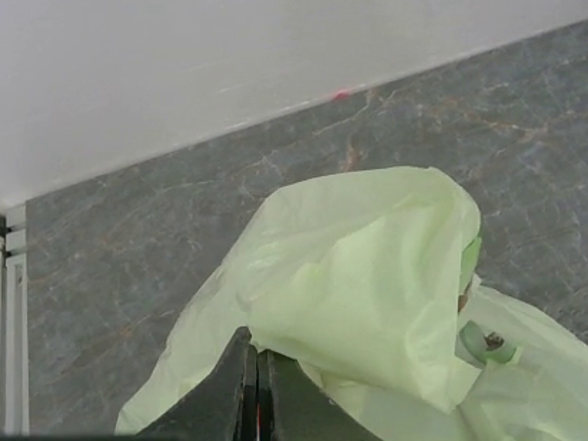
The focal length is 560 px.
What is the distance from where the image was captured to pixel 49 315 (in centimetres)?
52.0

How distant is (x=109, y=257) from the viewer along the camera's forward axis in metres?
0.534

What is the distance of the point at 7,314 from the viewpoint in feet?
1.830

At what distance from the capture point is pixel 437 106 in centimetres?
53.0

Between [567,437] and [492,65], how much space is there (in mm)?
353

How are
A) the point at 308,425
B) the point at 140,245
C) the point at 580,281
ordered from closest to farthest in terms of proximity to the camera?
the point at 308,425, the point at 580,281, the point at 140,245

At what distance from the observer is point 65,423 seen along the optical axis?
46.9 cm

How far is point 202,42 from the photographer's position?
1.557ft

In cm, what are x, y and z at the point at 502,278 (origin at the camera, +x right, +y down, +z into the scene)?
(16.5, 4.6, 44.8)

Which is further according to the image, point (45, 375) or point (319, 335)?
point (45, 375)

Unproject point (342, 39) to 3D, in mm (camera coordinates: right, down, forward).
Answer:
(42, -157, 505)

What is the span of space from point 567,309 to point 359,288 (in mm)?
366

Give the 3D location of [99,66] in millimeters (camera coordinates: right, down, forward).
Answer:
(-163, -128, 471)

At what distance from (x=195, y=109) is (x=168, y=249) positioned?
136 millimetres

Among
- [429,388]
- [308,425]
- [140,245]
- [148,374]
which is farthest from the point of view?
[140,245]

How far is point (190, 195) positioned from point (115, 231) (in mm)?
83

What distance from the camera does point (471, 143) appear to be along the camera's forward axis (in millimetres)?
507

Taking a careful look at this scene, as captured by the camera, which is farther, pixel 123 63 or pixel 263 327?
pixel 123 63

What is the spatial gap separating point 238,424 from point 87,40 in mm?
433

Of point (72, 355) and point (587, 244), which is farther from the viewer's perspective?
point (72, 355)

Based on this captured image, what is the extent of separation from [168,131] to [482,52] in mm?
308

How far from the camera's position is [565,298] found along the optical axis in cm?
43.2

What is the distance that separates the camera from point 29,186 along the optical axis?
1.905 ft
